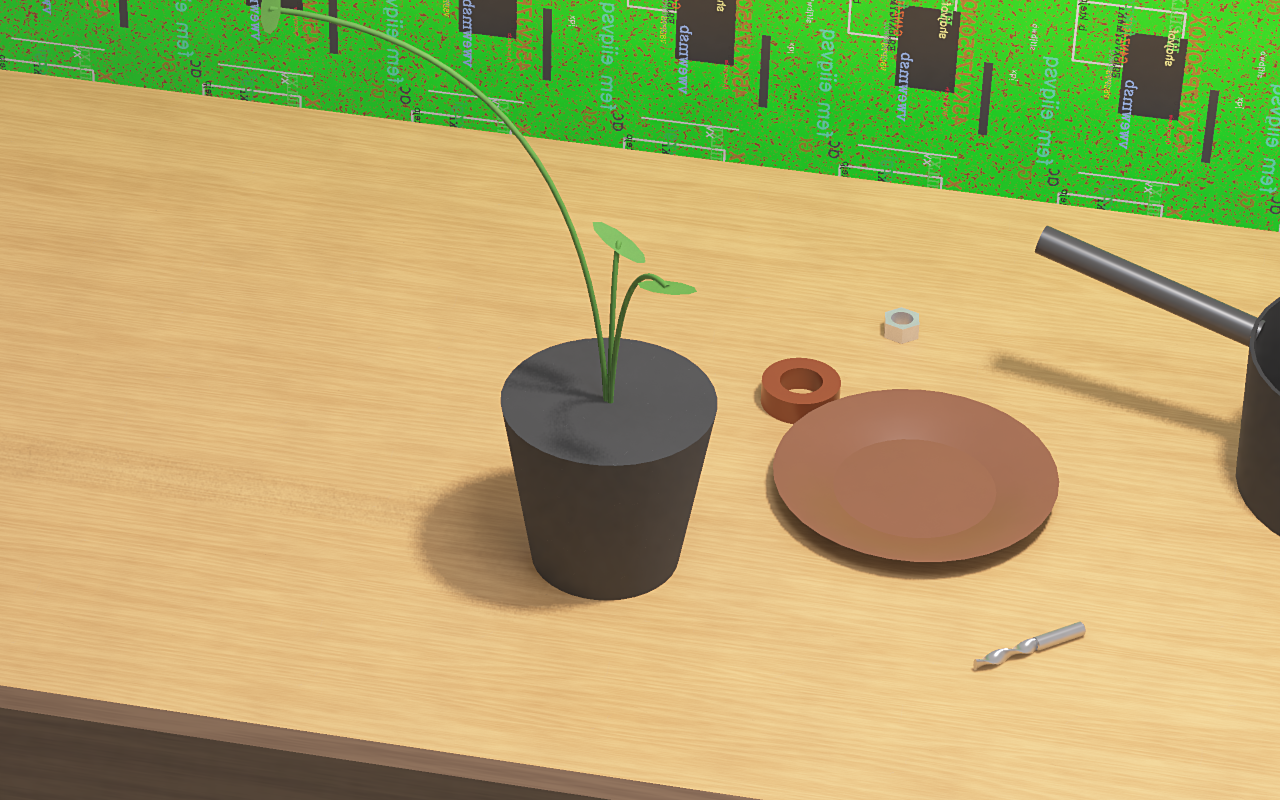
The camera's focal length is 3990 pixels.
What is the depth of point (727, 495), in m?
2.862
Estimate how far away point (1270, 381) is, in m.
2.916
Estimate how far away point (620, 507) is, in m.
2.695
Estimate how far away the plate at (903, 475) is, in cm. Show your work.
Physical size ~ 20.4 cm
Endpoints: (774, 475), (1057, 475)
Size in the image = 1057 - 774 = 283 px
Depth = focal length * physical size / size in the image = 3990 * 20.4 / 283 = 287.6 cm
